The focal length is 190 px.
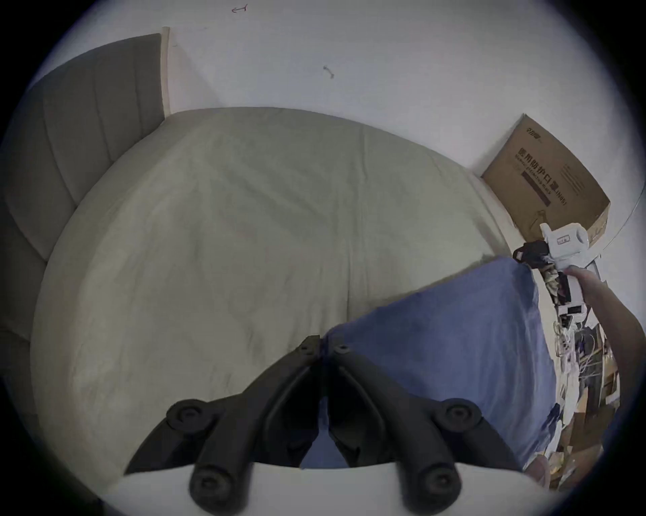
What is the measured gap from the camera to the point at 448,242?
301 mm

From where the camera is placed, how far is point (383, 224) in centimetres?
27.6

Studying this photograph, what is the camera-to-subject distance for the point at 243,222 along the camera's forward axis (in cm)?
22.0

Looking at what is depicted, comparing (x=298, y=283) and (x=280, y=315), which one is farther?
(x=298, y=283)

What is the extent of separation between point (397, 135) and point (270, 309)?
2.574ft

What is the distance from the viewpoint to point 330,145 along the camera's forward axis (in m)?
0.394

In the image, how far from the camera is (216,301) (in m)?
0.163

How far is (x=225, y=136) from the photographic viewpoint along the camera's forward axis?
0.338m

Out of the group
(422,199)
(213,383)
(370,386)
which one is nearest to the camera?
(370,386)

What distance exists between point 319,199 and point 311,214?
3.6cm

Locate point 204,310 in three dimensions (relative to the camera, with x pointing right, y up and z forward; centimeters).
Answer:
(-11.3, -4.9, 15.5)

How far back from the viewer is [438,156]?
0.635m

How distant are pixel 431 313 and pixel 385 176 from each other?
0.290 m

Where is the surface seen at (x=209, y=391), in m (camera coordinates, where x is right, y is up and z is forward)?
(-0.096, -0.113, 0.118)

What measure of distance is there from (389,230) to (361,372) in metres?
0.235

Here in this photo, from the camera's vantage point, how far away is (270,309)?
0.173 metres

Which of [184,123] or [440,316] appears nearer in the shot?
[440,316]

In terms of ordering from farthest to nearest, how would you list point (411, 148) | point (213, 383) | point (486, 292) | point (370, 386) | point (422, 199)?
point (411, 148), point (422, 199), point (486, 292), point (213, 383), point (370, 386)

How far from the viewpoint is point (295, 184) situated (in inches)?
11.10

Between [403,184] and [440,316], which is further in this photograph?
[403,184]

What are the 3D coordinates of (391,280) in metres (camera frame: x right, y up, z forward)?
(0.082, -0.026, 0.223)

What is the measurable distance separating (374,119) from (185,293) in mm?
770

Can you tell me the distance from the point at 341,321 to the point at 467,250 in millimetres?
303
